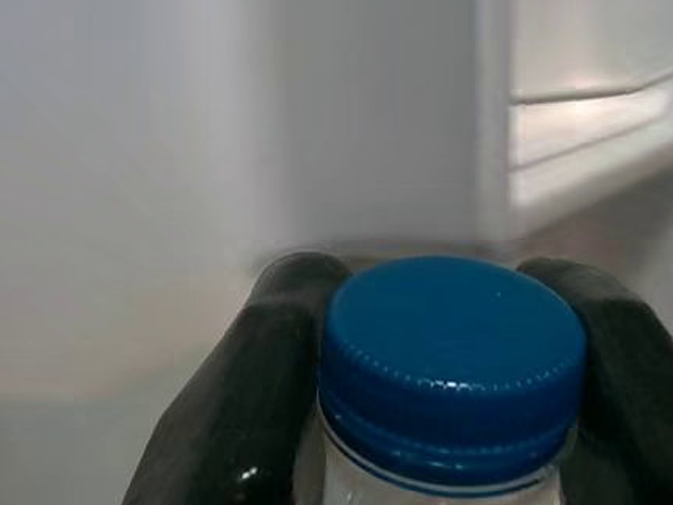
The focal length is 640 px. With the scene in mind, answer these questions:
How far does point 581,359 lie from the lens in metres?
0.066

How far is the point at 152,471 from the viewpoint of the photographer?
0.206ft

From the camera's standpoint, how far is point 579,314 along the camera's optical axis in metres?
0.073

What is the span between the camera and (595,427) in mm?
65

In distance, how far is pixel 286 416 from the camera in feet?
0.208

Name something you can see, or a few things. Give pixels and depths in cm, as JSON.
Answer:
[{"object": "blue cap", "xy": [451, 366], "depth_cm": 6.4}]

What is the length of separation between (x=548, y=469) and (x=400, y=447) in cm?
1.6

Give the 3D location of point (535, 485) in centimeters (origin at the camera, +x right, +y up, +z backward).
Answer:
(2.1, -2.4, -6.7)

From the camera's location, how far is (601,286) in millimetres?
78

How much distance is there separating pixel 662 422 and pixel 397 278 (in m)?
0.033

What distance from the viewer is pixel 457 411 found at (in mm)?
62

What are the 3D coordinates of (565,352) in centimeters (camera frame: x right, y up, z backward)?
(2.4, -1.0, -6.5)

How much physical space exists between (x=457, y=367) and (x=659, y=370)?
0.83 inches

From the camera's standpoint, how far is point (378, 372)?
0.064 meters
